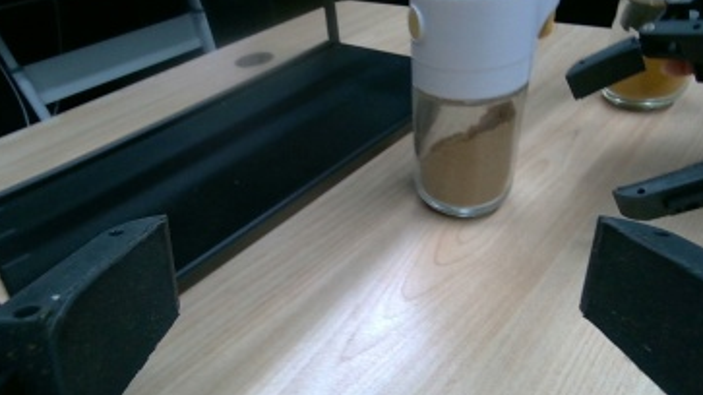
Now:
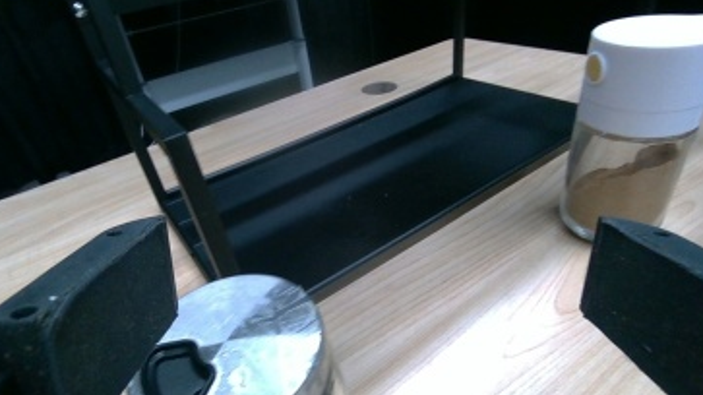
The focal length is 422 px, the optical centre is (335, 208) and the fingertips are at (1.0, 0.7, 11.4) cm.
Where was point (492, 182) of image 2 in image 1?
[350, 157]
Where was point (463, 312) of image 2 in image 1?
[305, 311]
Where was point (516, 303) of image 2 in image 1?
[362, 293]
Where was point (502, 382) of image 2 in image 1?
[335, 390]
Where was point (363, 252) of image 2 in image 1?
[197, 253]
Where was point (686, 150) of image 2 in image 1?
[521, 108]
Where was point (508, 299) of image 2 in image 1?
[354, 289]
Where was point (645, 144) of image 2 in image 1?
[480, 106]
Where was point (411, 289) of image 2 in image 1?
[253, 290]
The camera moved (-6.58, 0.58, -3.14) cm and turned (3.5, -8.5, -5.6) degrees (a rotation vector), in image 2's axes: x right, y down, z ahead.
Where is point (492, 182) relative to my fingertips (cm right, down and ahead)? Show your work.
In image 1: (350, 157)
Lens distortion: small
Without the rotation = (350, 157) rotated by (-3.5, 8.5, 5.6) degrees = (417, 187)
Parallax in x = 417 − 492 = -75 px
Pixels from centre = 417 − 335 = 82 px
Depth = (focal length × move right − pixels from centre × move ahead) / parallax = (422 × (-6.58) − 82 × (-3.14)) / (-75) = (-2776.76 − (-257.48)) / (-75) = -2519.28 / (-75) = 33.6 cm
Right of the camera = (x − centre x) × depth / focal length = (492 − 335) × 33.6 / 422 = 12.5 cm
Down from the camera = (y − centre y) × depth / focal length = (182 − 208) × 33.6 / 422 = -2.1 cm
From the fingertips = (right, down, depth) − fingertips = (12.5, -2.1, 33.6) − (1.0, 0.7, 11.4) = (11.5, -2.8, 22.2) cm
Between the fingers? no
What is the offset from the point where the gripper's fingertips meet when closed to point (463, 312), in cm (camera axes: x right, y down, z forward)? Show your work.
In image 1: (305, 311)
Lens distortion: small
Without the rotation = (305, 311) rotated by (-3.5, 8.5, 5.6) degrees = (356, 338)
Parallax in x = 356 − 463 = -107 px
Pixels from centre = 356 − 335 = 21 px
Depth = (focal length × move right − pixels from centre × move ahead) / parallax = (422 × (-6.58) − 21 × (-3.14)) / (-107) = (-2776.76 − (-65.94)) / (-107) = -2710.82 / (-107) = 25.3 cm
Right of the camera = (x − centre x) × depth / focal length = (463 − 335) × 25.3 / 422 = 7.7 cm
Down from the camera = (y − centre y) × depth / focal length = (312 − 208) × 25.3 / 422 = 6.2 cm
From the fingertips = (right, down, depth) − fingertips = (7.7, 6.2, 25.3) − (1.0, 0.7, 11.4) = (6.7, 5.5, 13.9) cm
Between the fingers? no
